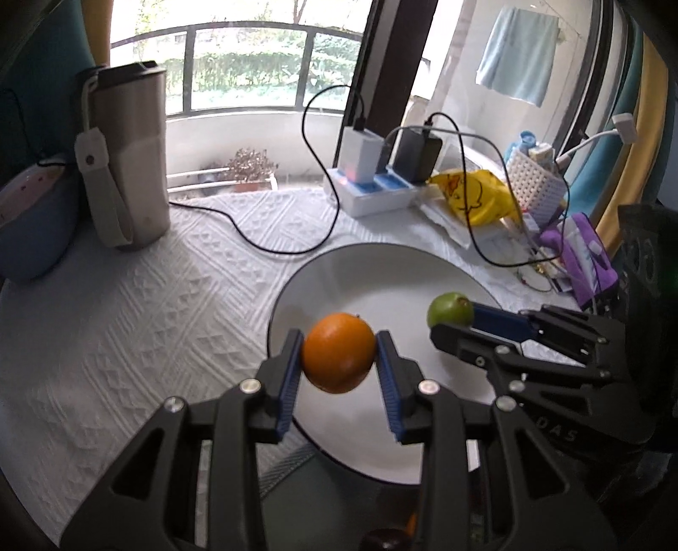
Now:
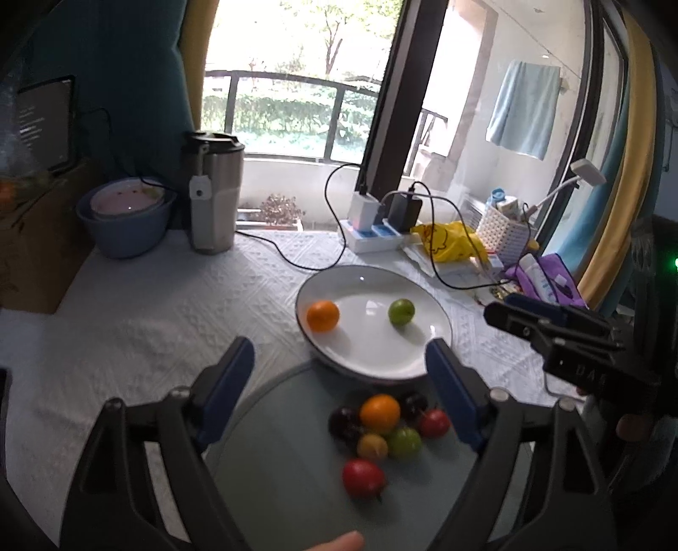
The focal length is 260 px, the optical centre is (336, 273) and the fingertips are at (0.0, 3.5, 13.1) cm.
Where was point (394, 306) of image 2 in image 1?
[437, 309]
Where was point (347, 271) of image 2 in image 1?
[351, 253]
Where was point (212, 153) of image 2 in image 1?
[108, 87]
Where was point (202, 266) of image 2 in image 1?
[123, 274]
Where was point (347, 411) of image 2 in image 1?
[390, 543]
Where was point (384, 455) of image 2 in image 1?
out of view
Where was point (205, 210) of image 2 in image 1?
[104, 184]
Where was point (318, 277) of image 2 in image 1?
[309, 271]
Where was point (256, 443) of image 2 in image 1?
out of view
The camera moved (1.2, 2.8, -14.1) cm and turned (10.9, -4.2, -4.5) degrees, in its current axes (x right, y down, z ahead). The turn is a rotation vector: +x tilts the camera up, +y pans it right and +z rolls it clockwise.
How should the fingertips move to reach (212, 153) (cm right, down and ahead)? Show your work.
Match in image 1: (108, 87)
Lens distortion: too large to triangulate
Depth ~ 25.1 cm
Right of the camera ~ -14.3 cm
Down from the camera ~ -13.8 cm
From the fingertips = (right, down, depth) - fingertips = (-14.3, -13.8, 25.1) - (0.0, 3.5, 13.1) = (-14.3, -17.3, 12.0) cm
Between the fingers? no
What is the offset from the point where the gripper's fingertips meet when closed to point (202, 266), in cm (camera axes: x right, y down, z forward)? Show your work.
Match in image 1: (123, 274)
Lens distortion: too large to triangulate
Depth ~ 31.6 cm
Right of the camera ~ -18.0 cm
Down from the camera ~ -0.9 cm
From the fingertips = (right, down, depth) - fingertips = (-18.0, -0.9, 31.6) - (0.0, 3.5, 13.1) = (-18.0, -4.4, 18.5) cm
Between the fingers? no
